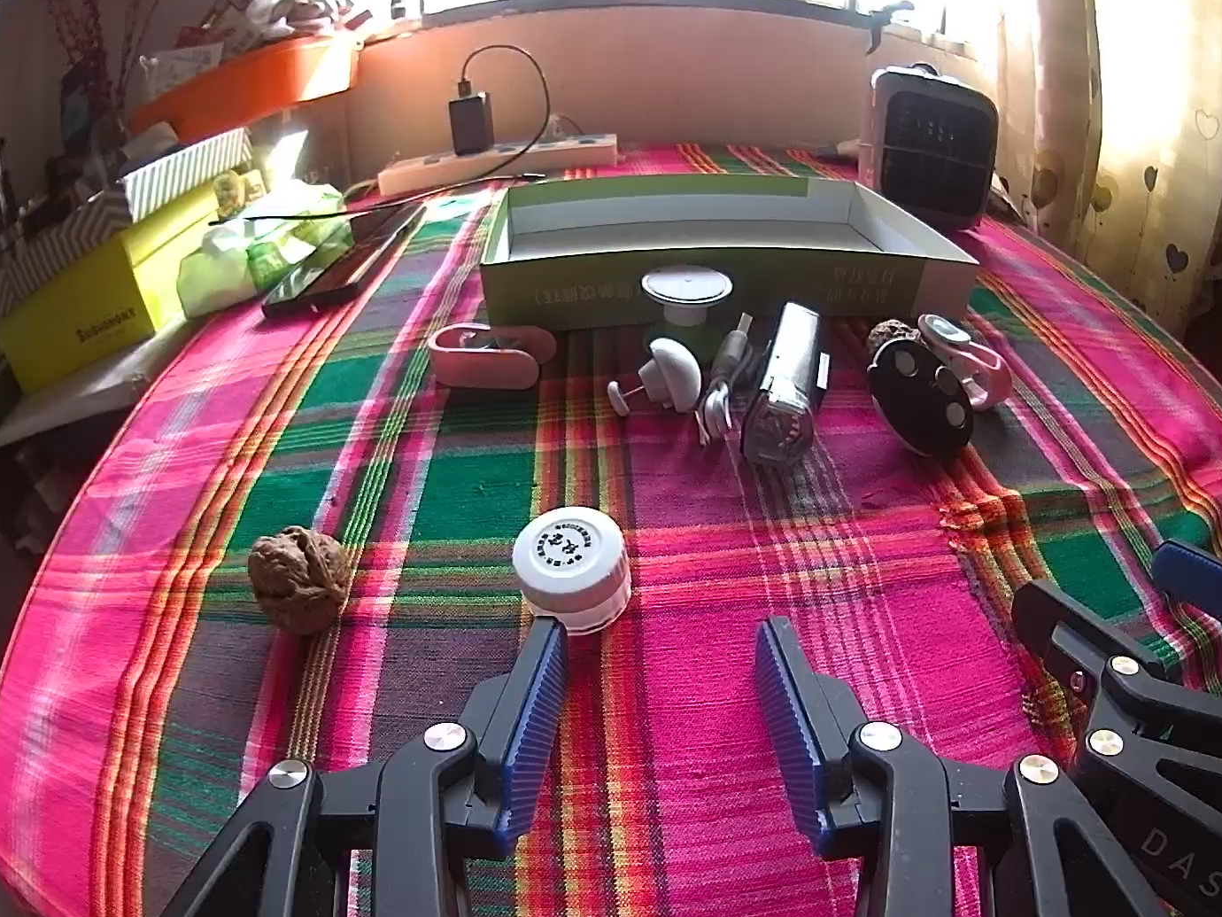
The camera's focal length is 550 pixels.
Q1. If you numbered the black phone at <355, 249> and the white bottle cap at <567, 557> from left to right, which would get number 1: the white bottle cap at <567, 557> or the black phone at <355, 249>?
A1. the black phone

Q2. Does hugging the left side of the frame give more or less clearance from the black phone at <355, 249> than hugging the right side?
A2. less

